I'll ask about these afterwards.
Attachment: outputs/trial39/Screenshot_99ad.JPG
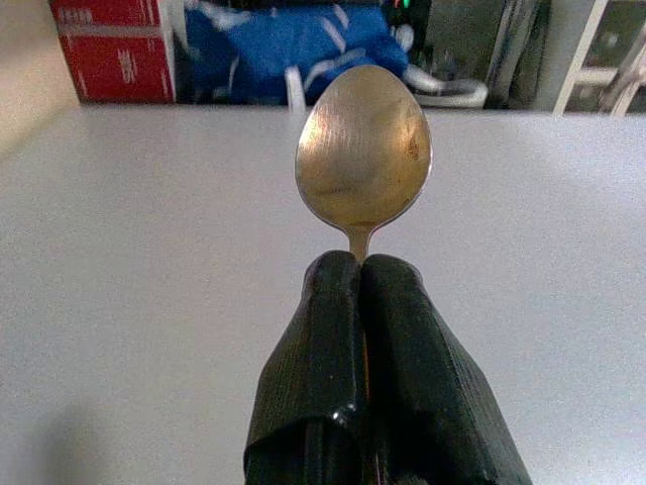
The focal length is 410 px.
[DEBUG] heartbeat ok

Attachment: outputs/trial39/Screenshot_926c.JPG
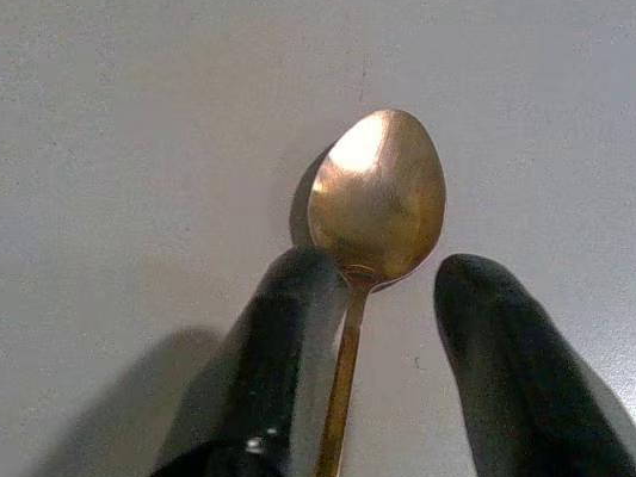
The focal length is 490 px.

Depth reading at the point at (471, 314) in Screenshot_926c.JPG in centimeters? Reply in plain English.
Roughly 8.3 centimetres.
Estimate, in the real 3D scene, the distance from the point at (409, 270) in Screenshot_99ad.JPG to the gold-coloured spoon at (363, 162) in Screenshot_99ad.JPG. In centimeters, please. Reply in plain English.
I'd say 5.2 centimetres.
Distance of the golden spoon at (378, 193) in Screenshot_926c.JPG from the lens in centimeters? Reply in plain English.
Close to 13.6 centimetres.
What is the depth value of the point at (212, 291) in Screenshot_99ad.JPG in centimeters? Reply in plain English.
I'd estimate 30.4 centimetres.
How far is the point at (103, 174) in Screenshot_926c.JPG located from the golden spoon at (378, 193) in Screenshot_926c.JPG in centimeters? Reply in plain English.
About 8.1 centimetres.
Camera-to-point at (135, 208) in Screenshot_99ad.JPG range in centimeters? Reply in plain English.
That's 39.3 centimetres.
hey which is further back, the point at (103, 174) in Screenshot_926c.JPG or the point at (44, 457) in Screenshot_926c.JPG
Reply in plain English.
Farther: the point at (103, 174) in Screenshot_926c.JPG
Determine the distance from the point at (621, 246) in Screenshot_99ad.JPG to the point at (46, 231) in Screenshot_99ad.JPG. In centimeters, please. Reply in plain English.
Close to 51.7 centimetres.
